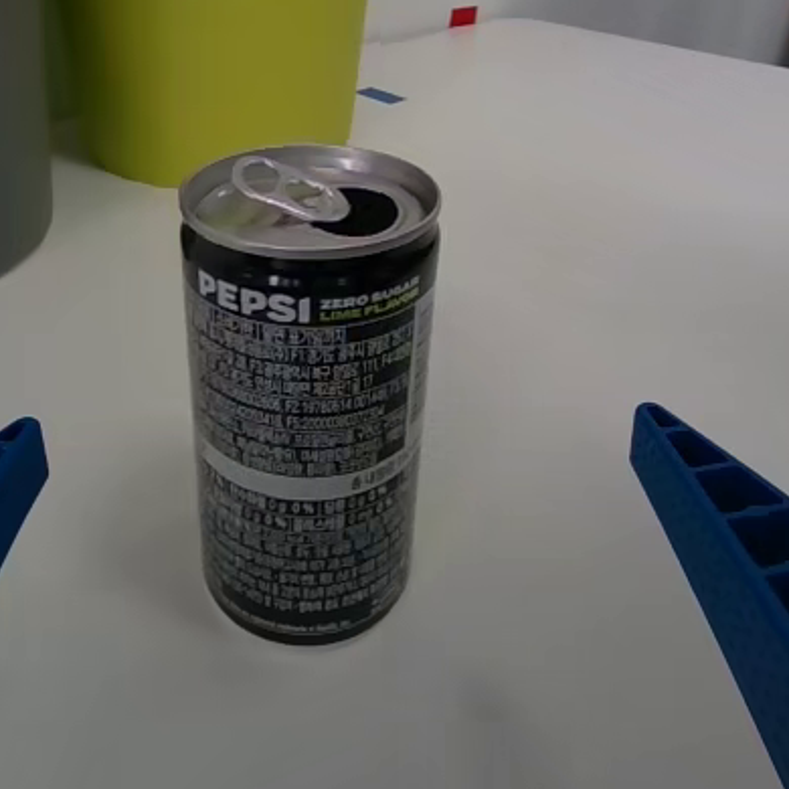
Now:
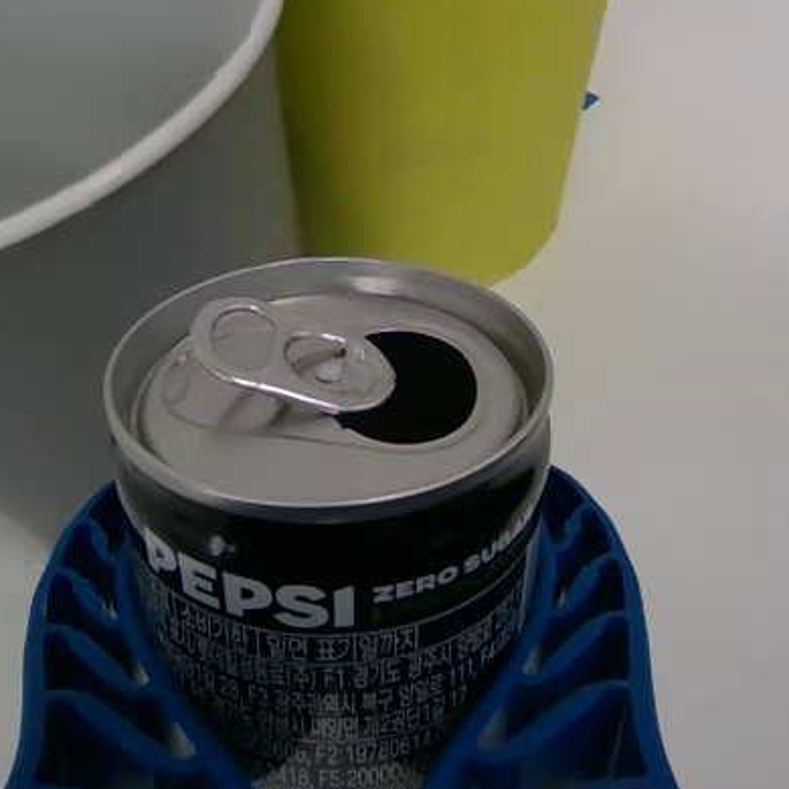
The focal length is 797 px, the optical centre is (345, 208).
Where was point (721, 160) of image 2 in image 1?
[510, 134]
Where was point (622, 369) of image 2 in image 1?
hidden
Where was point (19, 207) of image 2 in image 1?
out of view
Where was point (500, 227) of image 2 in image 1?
[272, 99]
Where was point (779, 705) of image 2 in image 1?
[483, 444]
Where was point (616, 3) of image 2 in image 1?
[439, 59]
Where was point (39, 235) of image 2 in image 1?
out of view
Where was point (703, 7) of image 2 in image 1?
[515, 65]
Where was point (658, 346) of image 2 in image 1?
hidden
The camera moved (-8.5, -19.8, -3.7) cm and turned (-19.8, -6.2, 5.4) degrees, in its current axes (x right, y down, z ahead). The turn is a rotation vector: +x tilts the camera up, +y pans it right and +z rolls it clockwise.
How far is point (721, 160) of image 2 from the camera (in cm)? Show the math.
Match in image 1: (510, 134)
Lens distortion: small
Corrected for the turn = (510, 134) rotated by (19.8, 6.2, -5.4) degrees = (603, -195)
Parallax in y = -195 − 160 = -355 px
Pixels from centre = -195 − 208 = -403 px
Depth = (focal length × move down − pixels from centre × move ahead) ÷ parallax = (797 × (-19.8) − (-403) × (-3.7)) ÷ (-355) = (-15780.6 − 1491.1) ÷ (-355) = -17271.7 ÷ (-355) = 48.7 cm
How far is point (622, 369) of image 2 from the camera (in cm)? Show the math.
Match in image 1: hidden, so can't triangulate
Estimated depth ≈ 39.0 cm
